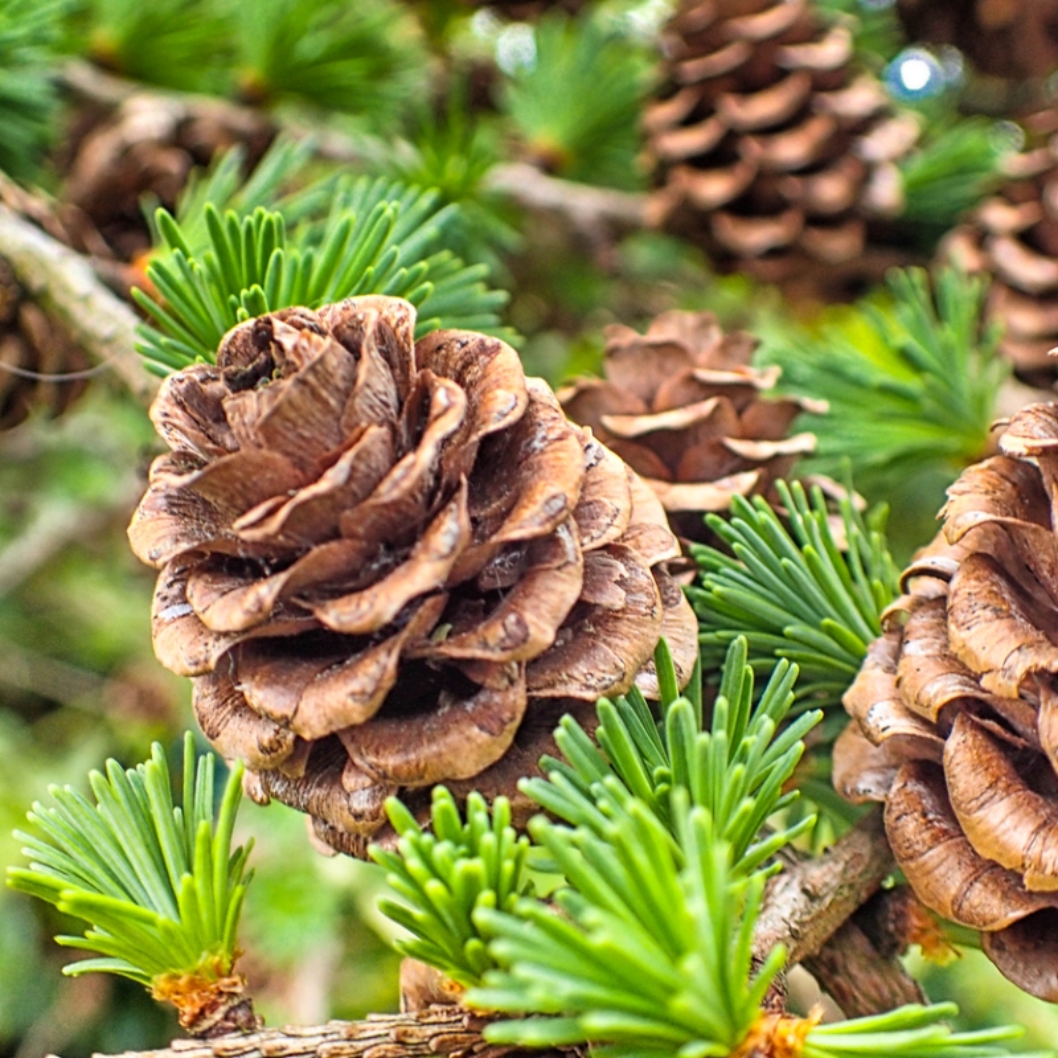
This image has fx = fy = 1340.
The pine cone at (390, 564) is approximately 0.025 metres in width.
